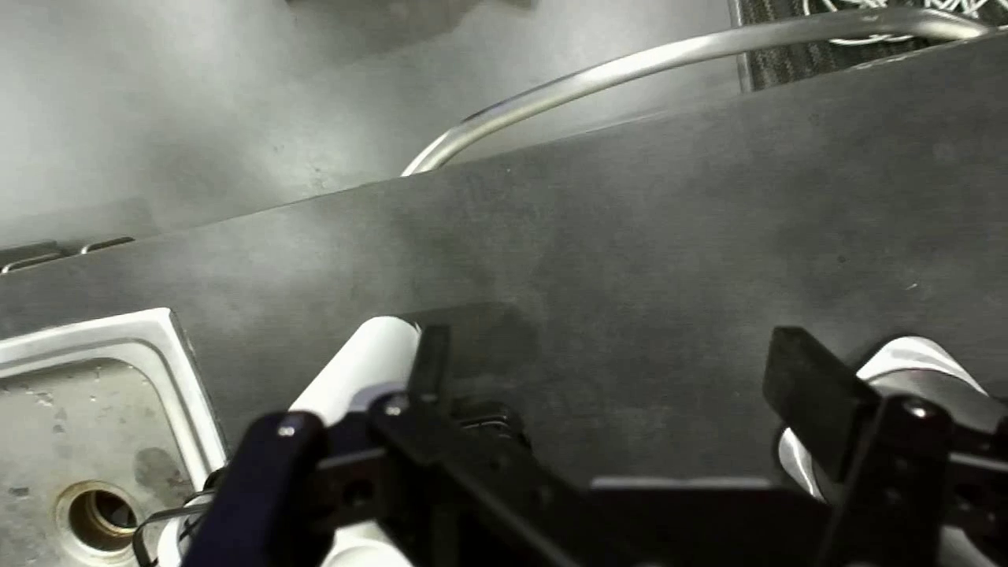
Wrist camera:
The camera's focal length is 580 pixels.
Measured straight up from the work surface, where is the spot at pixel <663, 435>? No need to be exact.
0.00 metres
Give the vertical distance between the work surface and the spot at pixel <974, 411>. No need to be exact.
0.07 metres
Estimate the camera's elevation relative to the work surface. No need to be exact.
0.48 metres
